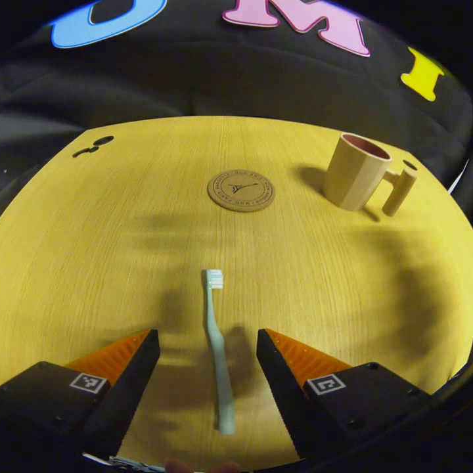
- depth of the pale toothbrush
I need it in centimetres.
- About 20.2 cm
- depth of the round cork coaster
I need it in centimetres.
- About 28.4 cm
- depth of the beige cup
I need it in centimetres.
- About 19.9 cm
- Am I right that the round cork coaster is wider than 20 cm?
- No
